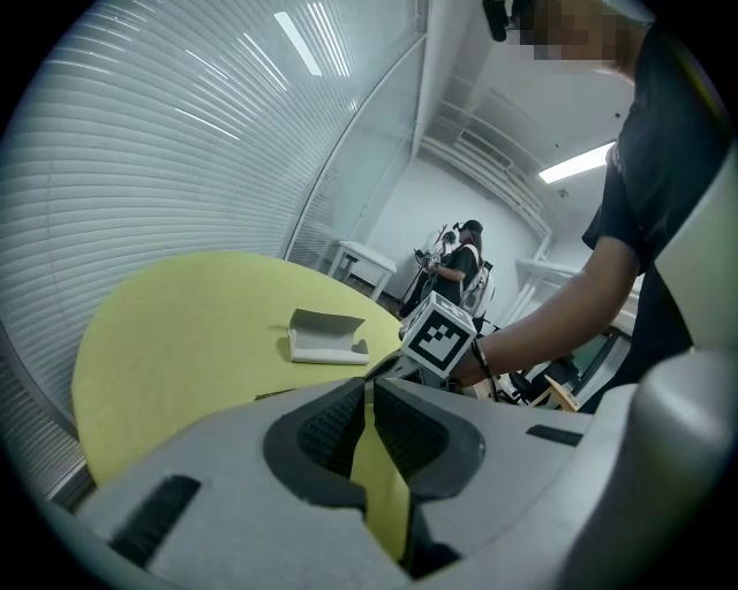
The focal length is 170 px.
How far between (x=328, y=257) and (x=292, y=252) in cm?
64.2

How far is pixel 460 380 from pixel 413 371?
0.252 ft

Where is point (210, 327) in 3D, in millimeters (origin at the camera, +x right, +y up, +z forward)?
(-260, -57, 224)

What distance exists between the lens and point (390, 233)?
112.20 inches

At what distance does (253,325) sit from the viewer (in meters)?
0.285

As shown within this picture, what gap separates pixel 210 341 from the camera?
0.206m

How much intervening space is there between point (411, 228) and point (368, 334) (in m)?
2.718

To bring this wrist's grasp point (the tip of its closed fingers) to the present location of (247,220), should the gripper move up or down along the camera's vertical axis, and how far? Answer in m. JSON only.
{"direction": "up", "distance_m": 0.327}

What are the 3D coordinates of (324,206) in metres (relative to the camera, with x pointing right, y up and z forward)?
(-0.284, 0.555, 1.031)

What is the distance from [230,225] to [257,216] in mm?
132

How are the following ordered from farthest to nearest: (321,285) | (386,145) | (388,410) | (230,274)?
(386,145)
(321,285)
(230,274)
(388,410)

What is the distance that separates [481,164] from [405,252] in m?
1.906

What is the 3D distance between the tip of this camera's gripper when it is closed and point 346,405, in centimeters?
3.6

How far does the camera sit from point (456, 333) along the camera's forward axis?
0.582 feet

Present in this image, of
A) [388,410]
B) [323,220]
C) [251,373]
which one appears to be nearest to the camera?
[388,410]

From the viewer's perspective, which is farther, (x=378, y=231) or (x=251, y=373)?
(x=378, y=231)

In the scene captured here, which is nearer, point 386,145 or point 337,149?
point 337,149

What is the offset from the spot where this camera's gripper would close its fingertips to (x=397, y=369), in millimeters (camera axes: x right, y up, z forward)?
(30, -50, 112)

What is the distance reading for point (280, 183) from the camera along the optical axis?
0.596 meters

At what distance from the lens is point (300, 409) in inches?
2.41

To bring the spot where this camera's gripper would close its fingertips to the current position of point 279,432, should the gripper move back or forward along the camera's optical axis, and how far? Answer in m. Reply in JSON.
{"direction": "back", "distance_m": 0.064}

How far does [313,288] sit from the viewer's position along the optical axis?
0.553 metres

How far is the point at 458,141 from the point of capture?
6.284 feet

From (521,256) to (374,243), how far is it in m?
2.813

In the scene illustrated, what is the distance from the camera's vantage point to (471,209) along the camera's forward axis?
8.494 ft

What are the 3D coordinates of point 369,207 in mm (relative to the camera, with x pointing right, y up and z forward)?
(8, 1029, 1971)

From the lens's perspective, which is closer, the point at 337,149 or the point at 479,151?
the point at 337,149
